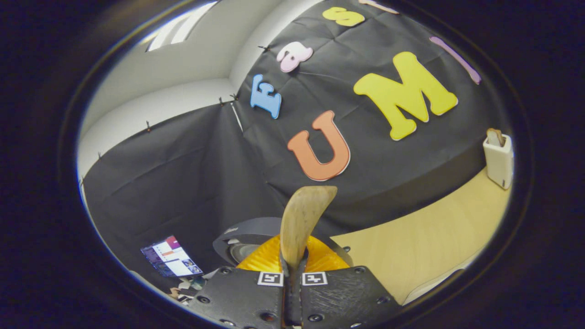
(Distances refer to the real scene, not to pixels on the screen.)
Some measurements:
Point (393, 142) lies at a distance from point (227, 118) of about 117.0 centimetres.
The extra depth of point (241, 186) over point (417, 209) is 51.0 centimetres.
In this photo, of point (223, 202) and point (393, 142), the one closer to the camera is point (393, 142).
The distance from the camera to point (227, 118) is 107.7 centimetres.
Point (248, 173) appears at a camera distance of 104.0 centimetres.
